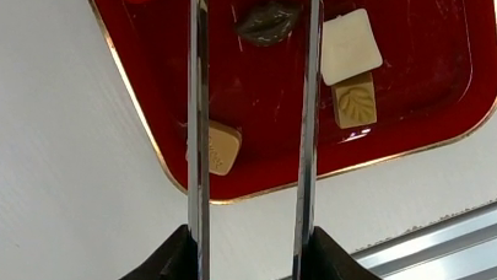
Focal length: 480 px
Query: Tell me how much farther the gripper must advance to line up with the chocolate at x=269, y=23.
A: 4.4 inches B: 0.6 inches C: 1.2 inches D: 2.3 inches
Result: A
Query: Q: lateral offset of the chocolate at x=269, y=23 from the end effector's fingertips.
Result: Right 0.3 inches
